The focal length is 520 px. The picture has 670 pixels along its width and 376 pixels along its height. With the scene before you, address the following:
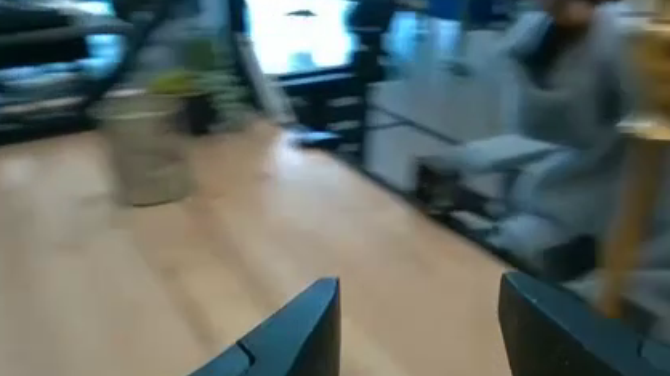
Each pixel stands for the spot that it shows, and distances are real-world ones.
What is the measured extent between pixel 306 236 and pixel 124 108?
0.228 m

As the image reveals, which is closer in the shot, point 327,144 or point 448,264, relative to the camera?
point 448,264

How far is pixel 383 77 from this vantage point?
3.045 feet

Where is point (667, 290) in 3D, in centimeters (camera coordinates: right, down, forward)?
(43.8, 13.5, 64.9)

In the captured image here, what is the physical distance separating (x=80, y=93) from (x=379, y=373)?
0.589 m

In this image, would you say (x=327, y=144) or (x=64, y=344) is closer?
(x=64, y=344)

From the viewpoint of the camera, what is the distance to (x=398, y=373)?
1.020ft

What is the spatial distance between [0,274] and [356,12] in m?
0.671

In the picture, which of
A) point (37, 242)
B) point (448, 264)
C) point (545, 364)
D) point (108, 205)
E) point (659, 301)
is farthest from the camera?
point (659, 301)

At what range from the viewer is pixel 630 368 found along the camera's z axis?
62 millimetres

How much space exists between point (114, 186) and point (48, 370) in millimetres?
235

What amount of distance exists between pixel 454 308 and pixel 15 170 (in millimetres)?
506

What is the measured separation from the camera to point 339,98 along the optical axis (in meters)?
0.906

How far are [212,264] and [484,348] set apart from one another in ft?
0.724

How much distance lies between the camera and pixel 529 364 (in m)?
0.087

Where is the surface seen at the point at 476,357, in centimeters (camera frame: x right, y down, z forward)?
(9.0, 10.8, 32.1)

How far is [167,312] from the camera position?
369 millimetres

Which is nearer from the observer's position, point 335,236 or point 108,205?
point 335,236

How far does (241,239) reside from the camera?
1.503ft

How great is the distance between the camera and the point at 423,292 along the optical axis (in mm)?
383

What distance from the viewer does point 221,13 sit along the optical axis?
0.755 m

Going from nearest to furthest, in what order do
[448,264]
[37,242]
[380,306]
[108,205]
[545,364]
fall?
[545,364], [380,306], [448,264], [37,242], [108,205]

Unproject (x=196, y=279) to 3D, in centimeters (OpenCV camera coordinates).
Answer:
(-10.6, 7.0, 40.4)
